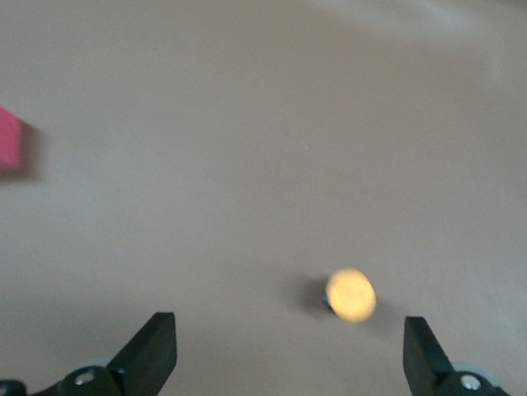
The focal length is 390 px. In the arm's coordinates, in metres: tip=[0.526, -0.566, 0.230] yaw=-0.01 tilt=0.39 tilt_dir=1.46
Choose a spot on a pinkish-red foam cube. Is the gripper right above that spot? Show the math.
Pinkish-red foam cube: at (5, 125)
Going straight down, the gripper lands at: (296, 323)
Offset right in the picture ≈ -0.308 m
Offset up in the picture ≈ 0.205 m
Picture right, in the arm's axes = (cos(yaw), sin(yaw)) = (cos(-0.01), sin(-0.01)) = (1.000, -0.010)
Picture up, in the arm's axes = (-sin(yaw), cos(yaw)) = (0.010, 1.000)
Move = offset right × picture right + offset up × picture up = -0.308 × (1.000, -0.010) + 0.205 × (0.010, 1.000) = (-0.306, 0.208) m
Target = tip + move = (0.526, -0.566) + (-0.306, 0.208) = (0.220, -0.358) m
Distance to move = √((-0.306)² + 0.208²) = 0.370 m
Lined up (within 0.02 m)? 0.370 ≥ 0.02, so no
